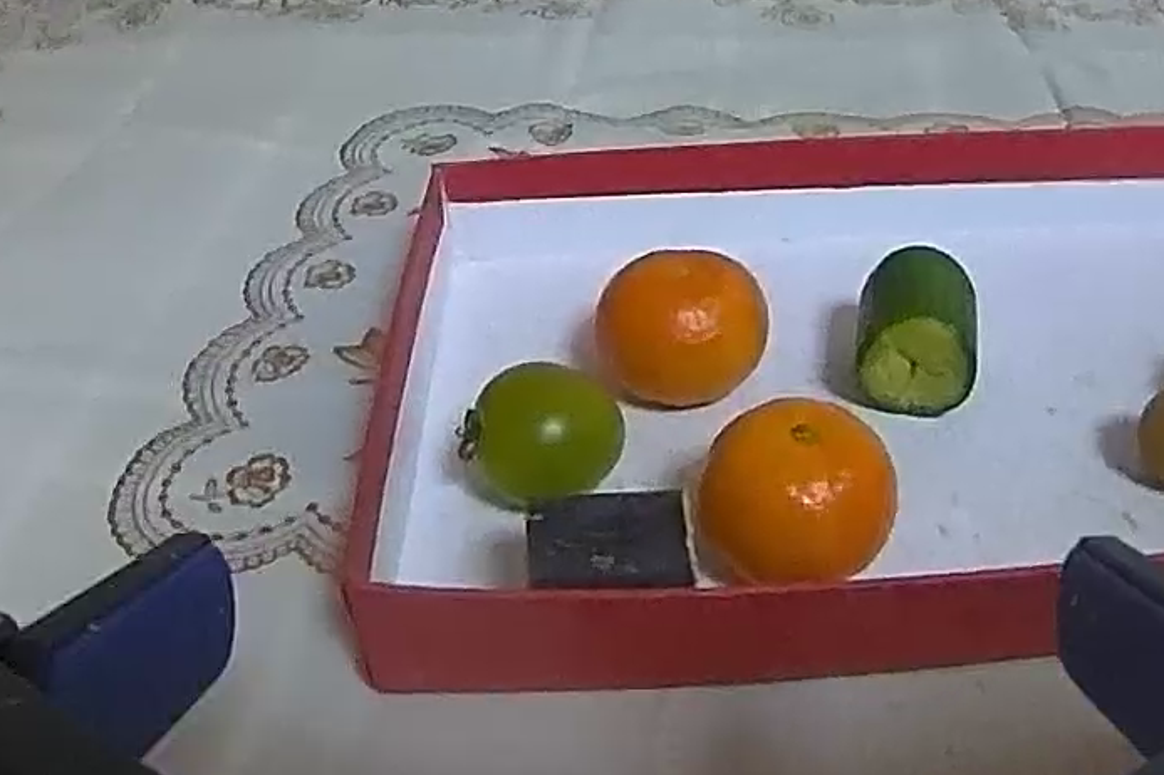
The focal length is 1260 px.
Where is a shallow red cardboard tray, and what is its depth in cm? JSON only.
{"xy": [415, 634], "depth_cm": 23.4}
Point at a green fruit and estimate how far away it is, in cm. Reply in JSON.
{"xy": [535, 431], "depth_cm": 28.2}
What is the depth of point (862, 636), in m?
0.235
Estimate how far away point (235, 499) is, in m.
0.303
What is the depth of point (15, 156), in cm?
49.3
